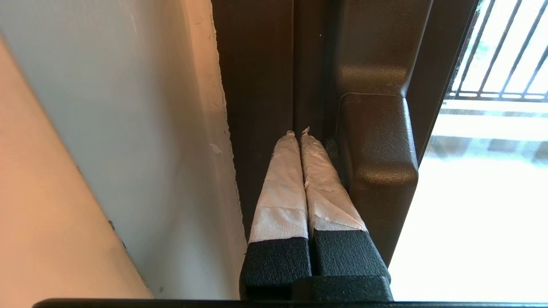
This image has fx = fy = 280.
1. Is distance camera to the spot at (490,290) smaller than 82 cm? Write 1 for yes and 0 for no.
0
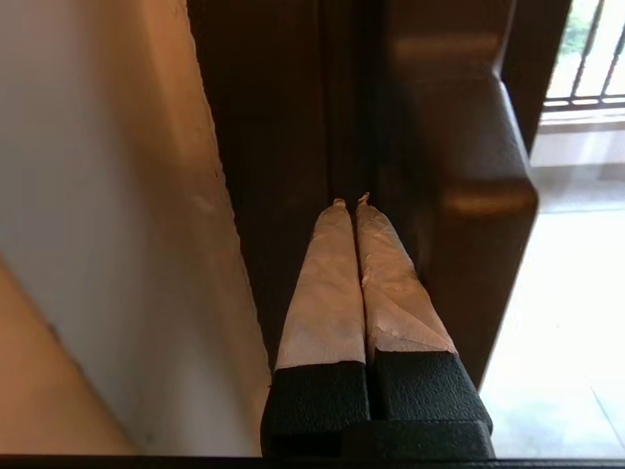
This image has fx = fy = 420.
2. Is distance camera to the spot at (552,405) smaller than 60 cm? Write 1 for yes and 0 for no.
0
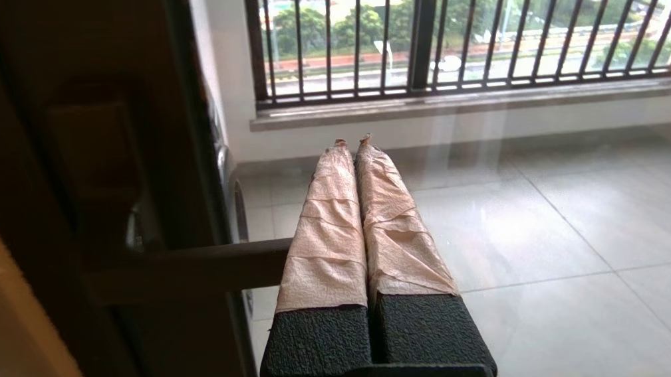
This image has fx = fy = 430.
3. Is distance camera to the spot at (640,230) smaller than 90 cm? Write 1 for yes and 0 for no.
0
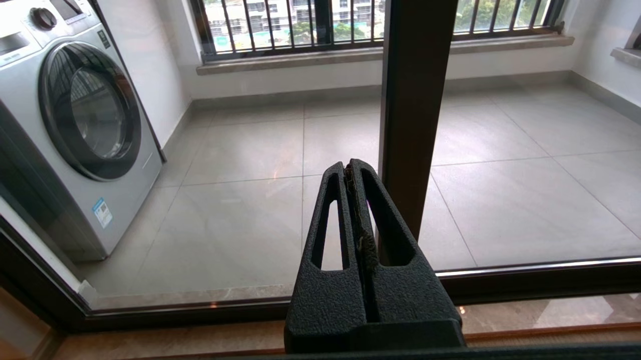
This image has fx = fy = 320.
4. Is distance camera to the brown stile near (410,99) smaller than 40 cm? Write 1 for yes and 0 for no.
0
